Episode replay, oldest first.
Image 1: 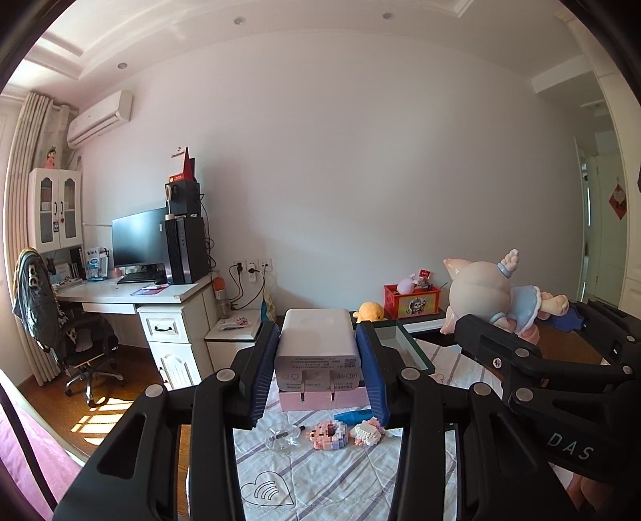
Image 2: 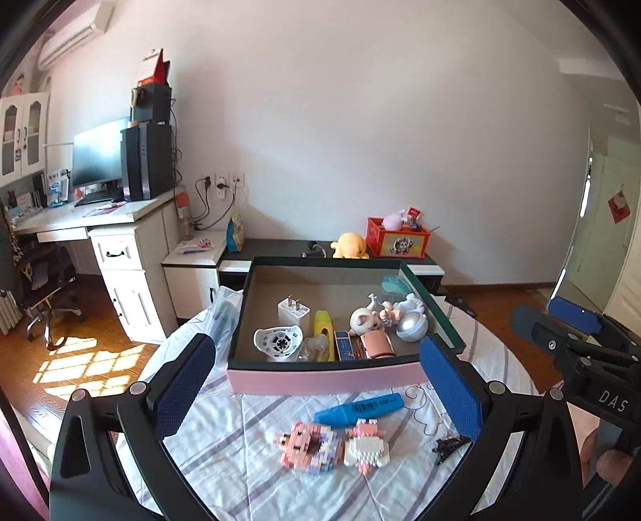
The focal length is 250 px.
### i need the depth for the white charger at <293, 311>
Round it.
About 0.3 m.

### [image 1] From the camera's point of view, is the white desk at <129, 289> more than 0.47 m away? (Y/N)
Y.

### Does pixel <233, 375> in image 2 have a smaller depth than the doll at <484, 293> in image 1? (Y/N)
N.

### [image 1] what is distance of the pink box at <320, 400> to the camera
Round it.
About 0.4 m.

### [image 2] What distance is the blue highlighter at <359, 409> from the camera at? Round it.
About 0.2 m.

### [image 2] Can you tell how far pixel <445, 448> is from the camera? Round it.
About 0.2 m.

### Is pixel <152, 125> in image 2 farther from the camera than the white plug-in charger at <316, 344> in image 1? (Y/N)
Y.

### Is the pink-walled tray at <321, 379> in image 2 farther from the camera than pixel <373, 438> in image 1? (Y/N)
N.

